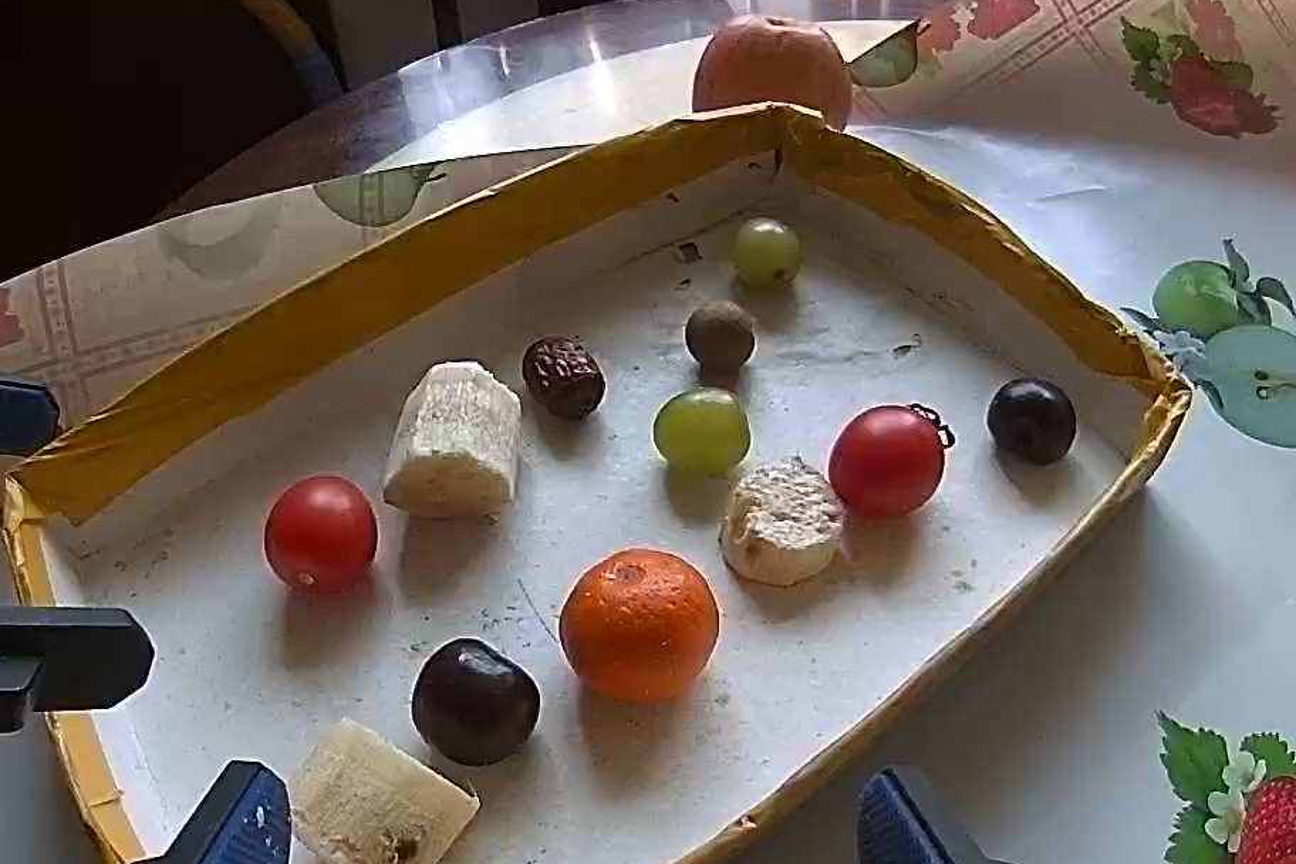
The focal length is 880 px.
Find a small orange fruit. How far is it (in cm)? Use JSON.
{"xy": [635, 616], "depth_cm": 18.6}
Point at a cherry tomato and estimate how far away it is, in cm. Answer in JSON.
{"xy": [320, 532], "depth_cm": 21.5}
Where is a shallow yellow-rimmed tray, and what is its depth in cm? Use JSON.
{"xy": [913, 301], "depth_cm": 28.2}
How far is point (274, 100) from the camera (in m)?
1.127
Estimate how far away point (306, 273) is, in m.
0.310
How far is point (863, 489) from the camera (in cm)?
21.9
